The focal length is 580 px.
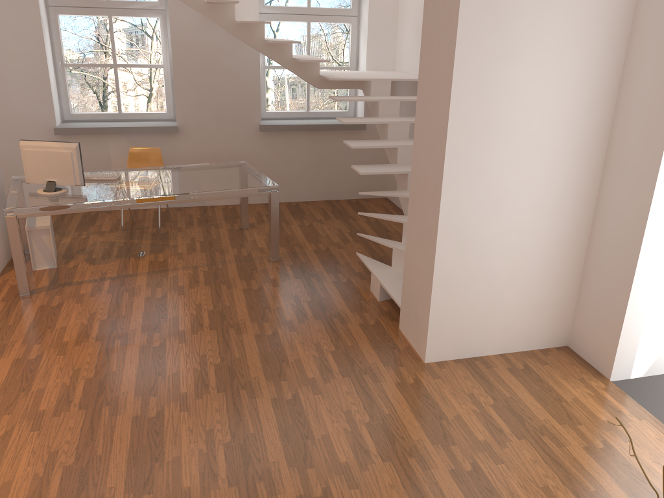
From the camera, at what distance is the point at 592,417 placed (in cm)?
341

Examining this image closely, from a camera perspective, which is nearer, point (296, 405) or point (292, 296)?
point (296, 405)

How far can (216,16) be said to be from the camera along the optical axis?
19.1 feet

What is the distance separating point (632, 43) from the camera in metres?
3.41

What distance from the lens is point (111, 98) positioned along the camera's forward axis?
27.6ft

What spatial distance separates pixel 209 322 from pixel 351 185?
12.1 feet

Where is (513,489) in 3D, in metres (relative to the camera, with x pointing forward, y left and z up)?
(2.86, -0.90, -1.20)

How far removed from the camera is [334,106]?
926 centimetres

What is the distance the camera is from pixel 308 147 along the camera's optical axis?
7237 millimetres

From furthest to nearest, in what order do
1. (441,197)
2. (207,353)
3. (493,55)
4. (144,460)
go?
1. (207,353)
2. (441,197)
3. (493,55)
4. (144,460)

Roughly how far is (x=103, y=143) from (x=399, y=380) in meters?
4.71

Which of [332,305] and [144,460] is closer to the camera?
[144,460]

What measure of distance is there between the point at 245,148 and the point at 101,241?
208 centimetres

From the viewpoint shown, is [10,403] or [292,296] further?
[292,296]

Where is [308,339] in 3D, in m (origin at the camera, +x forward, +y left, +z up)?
(4.18, 0.17, -0.66)

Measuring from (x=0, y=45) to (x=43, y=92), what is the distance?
1.94ft

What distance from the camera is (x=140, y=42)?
8.24 meters

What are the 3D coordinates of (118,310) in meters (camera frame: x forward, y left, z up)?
(4.51, 1.68, -0.49)

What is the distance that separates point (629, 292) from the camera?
3.56m

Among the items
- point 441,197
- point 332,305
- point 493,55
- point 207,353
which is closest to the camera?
point 493,55

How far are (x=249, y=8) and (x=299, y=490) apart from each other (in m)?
5.42

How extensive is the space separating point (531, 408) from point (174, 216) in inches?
185

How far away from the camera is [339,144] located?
24.0 feet
